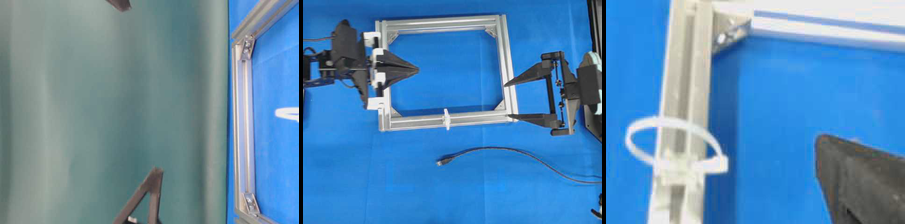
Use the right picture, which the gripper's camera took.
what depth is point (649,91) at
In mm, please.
449
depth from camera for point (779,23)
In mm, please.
496
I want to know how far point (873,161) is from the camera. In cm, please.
13
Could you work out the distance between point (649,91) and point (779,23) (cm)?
11
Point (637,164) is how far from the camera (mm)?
414
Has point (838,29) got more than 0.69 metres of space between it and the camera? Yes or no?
No
